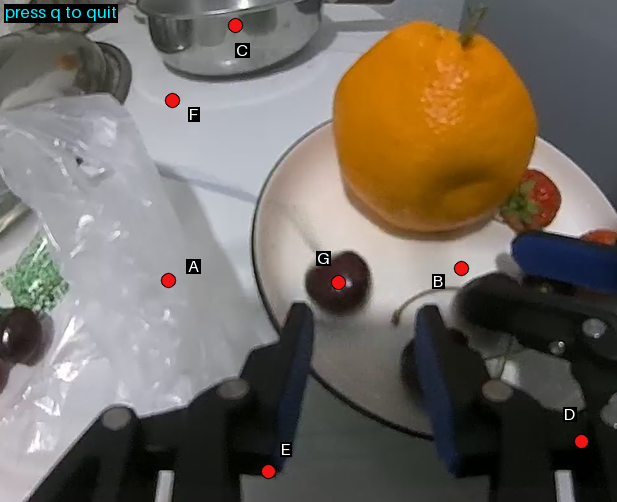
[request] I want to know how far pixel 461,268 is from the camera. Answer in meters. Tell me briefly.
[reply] The camera is 0.177m from pixel 461,268.
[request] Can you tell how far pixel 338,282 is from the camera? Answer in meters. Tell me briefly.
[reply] It's roughly 0.144m from the lens.
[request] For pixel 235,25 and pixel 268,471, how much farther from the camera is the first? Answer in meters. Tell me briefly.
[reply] My estimate is 0.172m.
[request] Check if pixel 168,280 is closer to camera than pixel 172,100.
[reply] Yes.
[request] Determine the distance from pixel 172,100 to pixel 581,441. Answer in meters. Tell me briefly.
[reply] Best guess: 0.312m.
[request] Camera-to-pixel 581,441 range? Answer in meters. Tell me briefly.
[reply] Looks like 0.058m.
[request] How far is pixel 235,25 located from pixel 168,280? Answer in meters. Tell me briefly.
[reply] That's roughly 0.205m.
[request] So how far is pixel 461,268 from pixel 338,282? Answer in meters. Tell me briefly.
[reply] approx 0.069m
